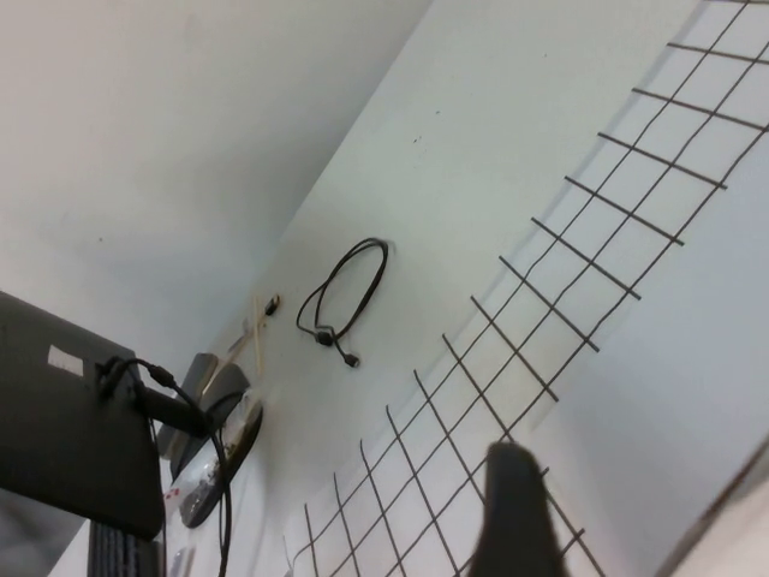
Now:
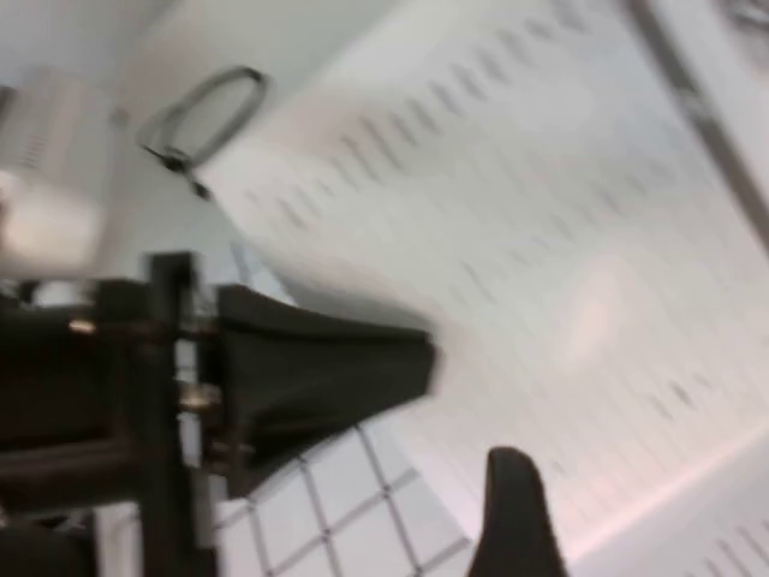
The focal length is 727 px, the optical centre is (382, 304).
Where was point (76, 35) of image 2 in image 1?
[239, 244]
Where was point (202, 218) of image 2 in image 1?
[352, 389]
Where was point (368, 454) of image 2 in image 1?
out of view
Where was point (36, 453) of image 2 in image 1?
out of view
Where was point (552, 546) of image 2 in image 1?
on the gripper
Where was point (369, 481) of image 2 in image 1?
out of view
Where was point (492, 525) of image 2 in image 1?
on the gripper
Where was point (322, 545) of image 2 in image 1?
out of view
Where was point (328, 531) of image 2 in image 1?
out of view
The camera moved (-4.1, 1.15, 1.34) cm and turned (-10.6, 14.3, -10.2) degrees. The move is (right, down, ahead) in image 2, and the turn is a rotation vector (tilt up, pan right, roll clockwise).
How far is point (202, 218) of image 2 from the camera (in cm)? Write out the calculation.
In image 1: (352, 389)
Lens distortion: small
With the camera's turn undone = (352, 389) rotated by (10.6, -14.3, 10.2) degrees = (162, 231)
Parallax in x = 162 - 202 = -40 px
Pixels from centre = 162 - 382 = -220 px
Depth = (focal length * move right - pixels from centre * move ahead) / parallax = (727 * (-4.1) - (-220) * 1.34) / (-40) = (-2980.7 - (-294.8)) / (-40) = -2685.9 / (-40) = 67.1 cm
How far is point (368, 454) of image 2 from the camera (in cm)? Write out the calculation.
In image 1: out of view, so can't triangulate
Depth by eye ≈ 41.0 cm
